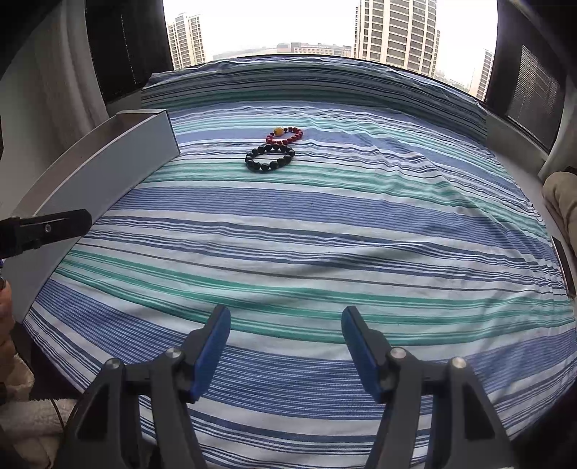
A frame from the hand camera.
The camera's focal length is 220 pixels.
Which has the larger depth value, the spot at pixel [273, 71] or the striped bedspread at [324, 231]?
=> spot at pixel [273, 71]
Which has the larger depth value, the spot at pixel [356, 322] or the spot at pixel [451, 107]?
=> spot at pixel [451, 107]
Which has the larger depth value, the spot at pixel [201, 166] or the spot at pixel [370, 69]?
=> spot at pixel [370, 69]
